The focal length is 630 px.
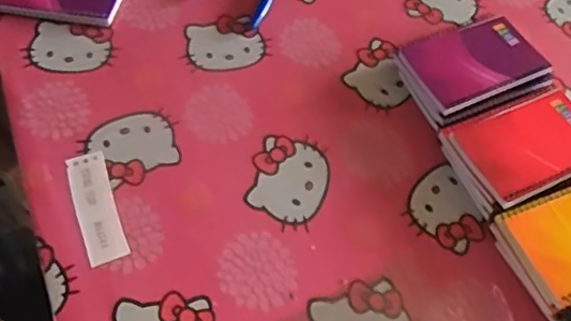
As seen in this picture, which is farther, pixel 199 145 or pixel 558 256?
pixel 199 145

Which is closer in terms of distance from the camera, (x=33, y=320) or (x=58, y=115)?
(x=58, y=115)

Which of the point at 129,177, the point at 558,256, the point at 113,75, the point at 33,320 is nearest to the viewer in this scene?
the point at 558,256

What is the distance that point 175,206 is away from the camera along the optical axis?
54.6cm

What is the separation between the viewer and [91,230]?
0.530 meters

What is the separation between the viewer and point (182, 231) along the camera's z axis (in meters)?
0.533

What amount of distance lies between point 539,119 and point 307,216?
23.4cm

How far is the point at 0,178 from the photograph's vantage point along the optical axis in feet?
3.333

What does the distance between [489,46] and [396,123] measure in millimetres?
124

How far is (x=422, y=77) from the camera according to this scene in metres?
0.597

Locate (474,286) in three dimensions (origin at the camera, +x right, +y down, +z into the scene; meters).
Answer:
(0.156, 0.103, 0.522)

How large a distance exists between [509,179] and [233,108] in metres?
0.261

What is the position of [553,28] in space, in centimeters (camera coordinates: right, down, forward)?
(29.7, -14.6, 68.8)

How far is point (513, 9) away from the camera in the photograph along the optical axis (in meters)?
0.691

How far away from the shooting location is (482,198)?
1.844 feet

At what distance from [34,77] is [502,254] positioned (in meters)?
0.462

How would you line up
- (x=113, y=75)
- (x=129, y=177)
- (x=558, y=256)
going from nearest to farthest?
(x=558, y=256) → (x=129, y=177) → (x=113, y=75)

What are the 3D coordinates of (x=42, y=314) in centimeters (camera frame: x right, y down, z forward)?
(-39.9, 25.1, 106.1)

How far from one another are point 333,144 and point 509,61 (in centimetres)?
19.6

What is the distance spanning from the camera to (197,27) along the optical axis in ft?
2.175

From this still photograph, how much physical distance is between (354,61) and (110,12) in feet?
0.850

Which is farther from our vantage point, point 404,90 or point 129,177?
point 404,90

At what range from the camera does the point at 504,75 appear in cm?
60.5
